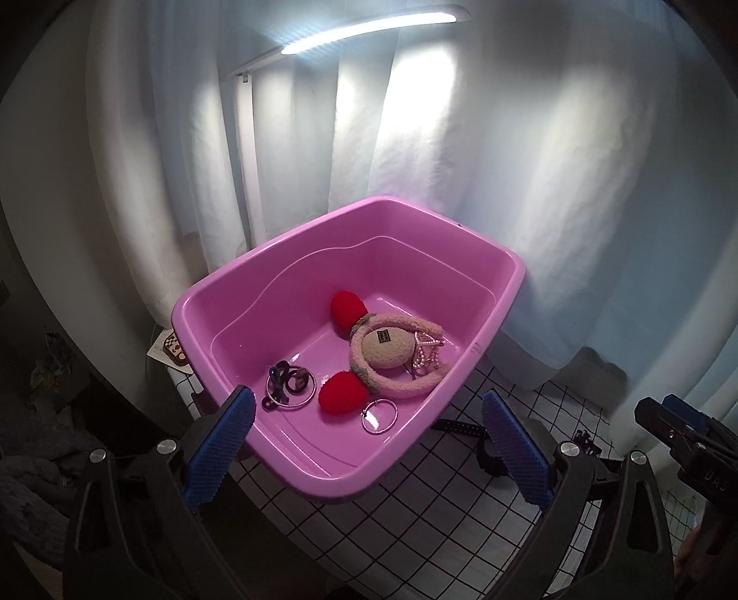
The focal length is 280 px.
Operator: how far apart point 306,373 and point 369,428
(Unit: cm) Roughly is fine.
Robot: 12 cm
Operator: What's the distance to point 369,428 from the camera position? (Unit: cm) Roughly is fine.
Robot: 35 cm
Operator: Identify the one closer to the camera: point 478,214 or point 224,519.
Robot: Point 478,214
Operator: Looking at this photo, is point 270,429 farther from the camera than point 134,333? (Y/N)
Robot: N
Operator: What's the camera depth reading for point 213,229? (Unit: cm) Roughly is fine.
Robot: 41 cm
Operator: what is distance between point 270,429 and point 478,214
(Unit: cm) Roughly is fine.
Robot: 44 cm
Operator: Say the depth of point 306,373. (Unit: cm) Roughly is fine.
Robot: 39 cm
